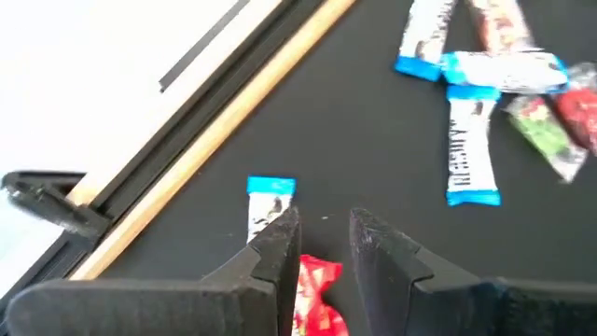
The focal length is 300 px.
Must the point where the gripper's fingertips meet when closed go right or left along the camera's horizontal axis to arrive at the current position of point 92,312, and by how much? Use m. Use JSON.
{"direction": "left", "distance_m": 0.034}

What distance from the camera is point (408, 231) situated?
9.17 inches

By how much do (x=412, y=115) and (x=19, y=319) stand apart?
0.245m

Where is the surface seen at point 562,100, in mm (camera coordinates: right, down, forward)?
(207, -56, 236)

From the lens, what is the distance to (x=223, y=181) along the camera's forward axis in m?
0.234

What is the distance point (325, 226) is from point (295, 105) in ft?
0.317

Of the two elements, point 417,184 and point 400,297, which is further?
point 417,184

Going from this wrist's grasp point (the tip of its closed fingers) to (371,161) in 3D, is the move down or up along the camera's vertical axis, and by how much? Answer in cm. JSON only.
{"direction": "up", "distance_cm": 2.7}

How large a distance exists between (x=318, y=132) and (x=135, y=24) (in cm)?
17.5

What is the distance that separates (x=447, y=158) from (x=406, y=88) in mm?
64

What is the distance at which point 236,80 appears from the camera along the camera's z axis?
0.232m

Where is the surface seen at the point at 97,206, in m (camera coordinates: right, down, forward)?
(-0.147, 0.026, 0.217)

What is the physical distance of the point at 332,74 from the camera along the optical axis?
0.240 metres

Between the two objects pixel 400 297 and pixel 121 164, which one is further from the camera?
pixel 121 164

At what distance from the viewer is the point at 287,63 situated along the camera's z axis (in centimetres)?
23.8

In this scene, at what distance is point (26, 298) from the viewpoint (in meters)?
0.034

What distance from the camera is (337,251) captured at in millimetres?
231

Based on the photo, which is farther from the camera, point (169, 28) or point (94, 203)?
point (169, 28)

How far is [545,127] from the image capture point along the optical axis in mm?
230

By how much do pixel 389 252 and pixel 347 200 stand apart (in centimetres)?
16.2

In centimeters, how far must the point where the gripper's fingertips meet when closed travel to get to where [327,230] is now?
12.6

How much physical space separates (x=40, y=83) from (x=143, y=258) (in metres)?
0.168

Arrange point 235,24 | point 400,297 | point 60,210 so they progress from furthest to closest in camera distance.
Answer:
point 235,24, point 60,210, point 400,297

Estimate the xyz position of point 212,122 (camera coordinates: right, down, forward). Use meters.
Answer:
(-0.069, -0.037, 0.235)

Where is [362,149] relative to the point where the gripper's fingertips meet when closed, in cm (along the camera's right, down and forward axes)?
(3.8, -3.5, 12.7)

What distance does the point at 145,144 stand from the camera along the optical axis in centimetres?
22.3

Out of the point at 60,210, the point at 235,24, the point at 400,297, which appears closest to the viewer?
the point at 400,297
